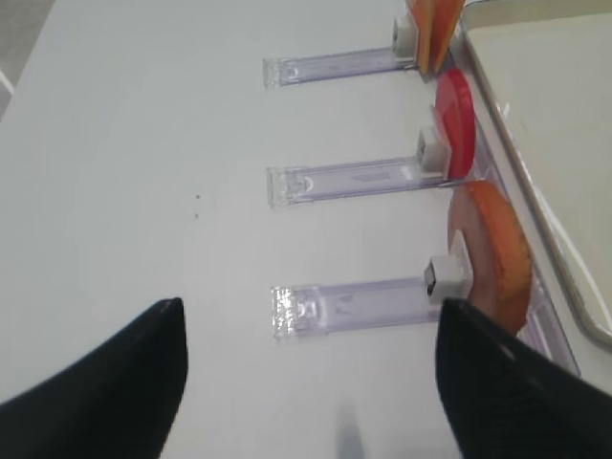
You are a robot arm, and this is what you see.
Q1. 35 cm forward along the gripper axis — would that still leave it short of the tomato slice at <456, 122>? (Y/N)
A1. N.

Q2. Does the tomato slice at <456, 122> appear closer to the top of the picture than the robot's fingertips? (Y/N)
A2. Y.

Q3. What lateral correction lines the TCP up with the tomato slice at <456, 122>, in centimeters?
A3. 10.8 cm to the right.

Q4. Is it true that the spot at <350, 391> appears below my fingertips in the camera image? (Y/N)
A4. Y.

